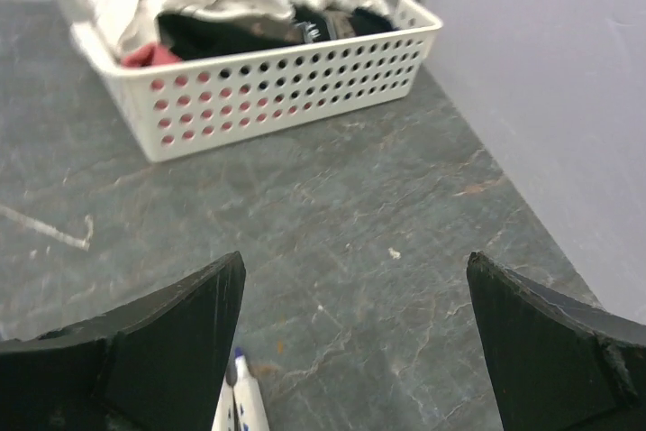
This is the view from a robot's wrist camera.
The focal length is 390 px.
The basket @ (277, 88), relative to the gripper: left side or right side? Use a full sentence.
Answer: To bring the tool in line with the basket @ (277, 88), nudge it left.
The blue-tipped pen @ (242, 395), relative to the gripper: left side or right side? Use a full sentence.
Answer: To bring the tool in line with the blue-tipped pen @ (242, 395), nudge it left.
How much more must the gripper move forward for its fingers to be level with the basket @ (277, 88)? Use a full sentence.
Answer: The forward offset of the basket @ (277, 88) from the gripper's fingertips along the tool axis is 19.0 centimeters.
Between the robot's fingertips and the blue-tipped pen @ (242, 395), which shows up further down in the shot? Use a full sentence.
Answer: The blue-tipped pen @ (242, 395) is further down in the shot.
